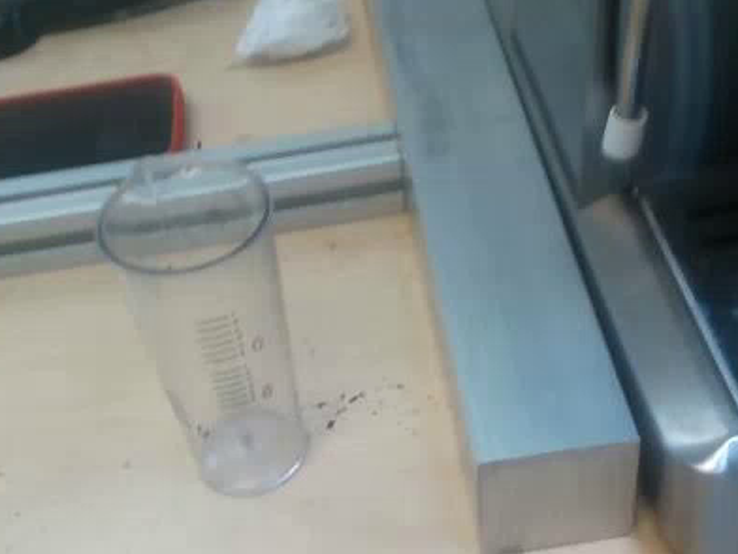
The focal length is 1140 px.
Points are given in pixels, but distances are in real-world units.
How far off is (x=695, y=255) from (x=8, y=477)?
0.845ft

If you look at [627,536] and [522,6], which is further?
[522,6]

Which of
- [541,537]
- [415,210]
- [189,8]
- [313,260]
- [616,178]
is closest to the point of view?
[541,537]

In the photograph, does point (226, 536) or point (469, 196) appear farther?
point (469, 196)

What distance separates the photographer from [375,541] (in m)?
0.38

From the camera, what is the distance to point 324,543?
382 mm

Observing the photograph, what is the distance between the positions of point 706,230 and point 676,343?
0.05m

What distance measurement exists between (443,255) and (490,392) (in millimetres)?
68

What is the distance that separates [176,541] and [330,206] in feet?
0.57

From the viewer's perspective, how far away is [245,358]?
35.9 cm

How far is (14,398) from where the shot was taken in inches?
17.61

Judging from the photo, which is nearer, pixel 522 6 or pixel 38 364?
pixel 38 364

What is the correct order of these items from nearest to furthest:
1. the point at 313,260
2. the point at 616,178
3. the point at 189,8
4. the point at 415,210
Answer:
the point at 616,178 → the point at 415,210 → the point at 313,260 → the point at 189,8

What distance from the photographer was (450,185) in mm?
437

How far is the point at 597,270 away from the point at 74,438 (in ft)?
0.67

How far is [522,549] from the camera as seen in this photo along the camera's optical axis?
370 millimetres

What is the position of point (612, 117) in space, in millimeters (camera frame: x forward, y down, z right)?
(395, -54, 83)

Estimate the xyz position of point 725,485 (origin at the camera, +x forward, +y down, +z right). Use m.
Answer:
(0.329, 0.061, 0.104)

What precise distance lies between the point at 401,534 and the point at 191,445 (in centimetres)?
8.0

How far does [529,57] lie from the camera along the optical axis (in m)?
0.49

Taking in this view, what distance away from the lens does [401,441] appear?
1.349 ft

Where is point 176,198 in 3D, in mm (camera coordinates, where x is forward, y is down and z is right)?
(366, -25, -61)

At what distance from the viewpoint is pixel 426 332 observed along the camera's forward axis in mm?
451
